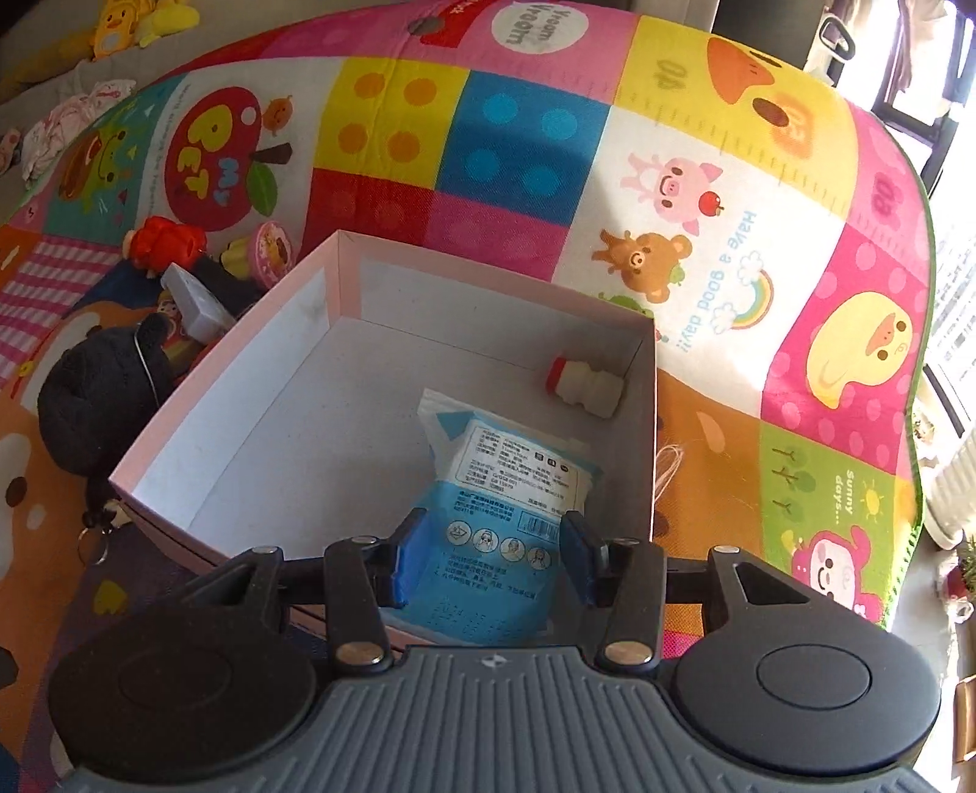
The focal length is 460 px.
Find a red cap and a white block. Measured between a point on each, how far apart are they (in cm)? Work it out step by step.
Red cap: at (556, 375), depth ≈ 27.6 cm
White block: at (196, 302), depth ≈ 22.1 cm
Difference across the image ≈ 21.8 cm
Depth difference = 27.6 - 22.1 = 5.5 cm
Straight-line distance = sqrt(difference across the image^2 + depth difference^2) = sqrt(21.8^2 + 5.5^2) = 22.5 cm
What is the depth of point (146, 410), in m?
0.18
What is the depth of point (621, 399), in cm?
26.1
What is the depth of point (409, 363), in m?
0.28
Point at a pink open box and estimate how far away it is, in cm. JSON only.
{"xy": [244, 391], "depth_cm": 20.8}
